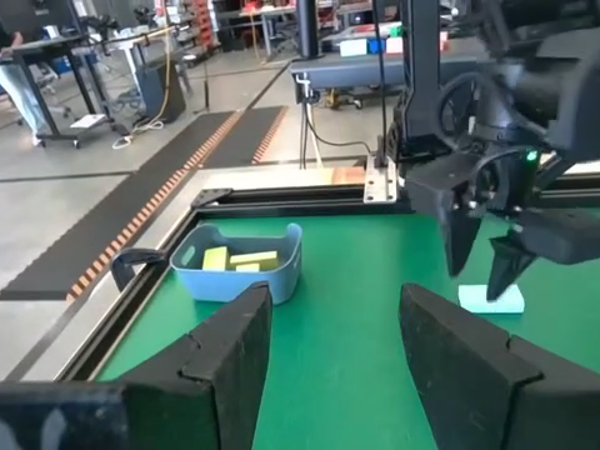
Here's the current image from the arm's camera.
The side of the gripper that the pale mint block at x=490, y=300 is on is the right.
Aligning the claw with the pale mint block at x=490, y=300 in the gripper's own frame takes 16.2 centimeters right and 13.0 centimeters down.
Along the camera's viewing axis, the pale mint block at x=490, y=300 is 36.4 centimeters out.
